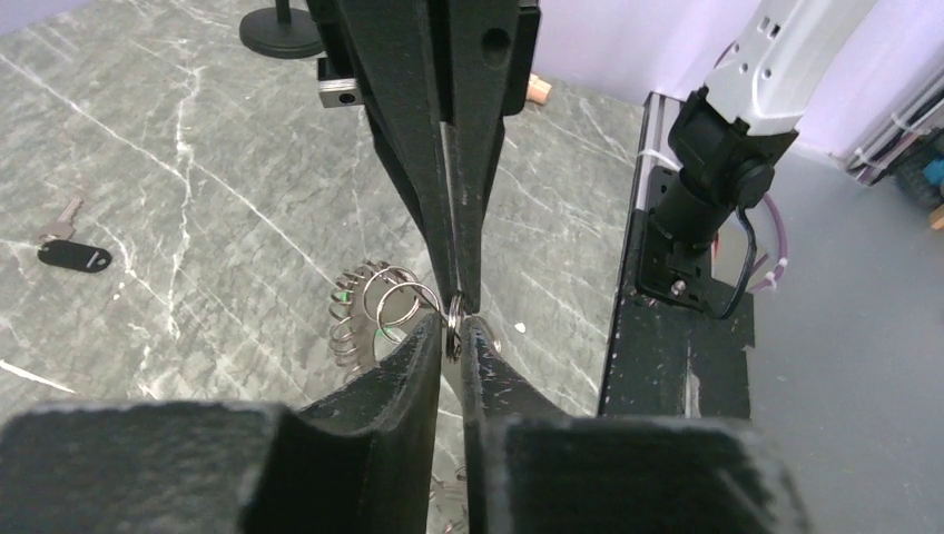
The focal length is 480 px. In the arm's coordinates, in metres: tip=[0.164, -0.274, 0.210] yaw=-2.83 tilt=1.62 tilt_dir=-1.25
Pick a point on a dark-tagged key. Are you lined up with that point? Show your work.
Dark-tagged key: at (67, 255)
Spot straight below the gripper: (413, 510)
Gap right in the picture ≈ -0.278 m
Gap up in the picture ≈ 0.159 m
Picture right, in the arm's axes = (cos(yaw), sin(yaw)) = (cos(-2.83), sin(-2.83)) = (-0.952, -0.307)
Picture up, in the arm's axes = (-sin(yaw), cos(yaw)) = (0.307, -0.952)
Move = gap right · picture right + gap up · picture up = -0.278 · (-0.952, -0.307) + 0.159 · (0.307, -0.952) = (0.313, -0.066) m
Goal = tip + move = (0.164, -0.274) + (0.313, -0.066) = (0.477, -0.340) m
Distance to move = √(0.313² + (-0.066)²) = 0.320 m
Lined up (within 0.02 m)? 0.320 ≥ 0.02, so no
